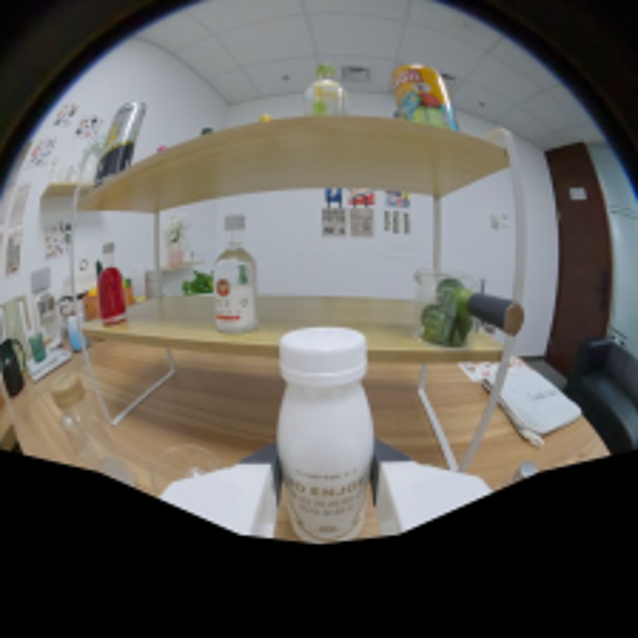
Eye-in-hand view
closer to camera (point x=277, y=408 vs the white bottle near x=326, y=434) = white bottle near x=326, y=434
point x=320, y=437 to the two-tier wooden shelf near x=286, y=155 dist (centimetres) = 22.3
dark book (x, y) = no dark book in this image
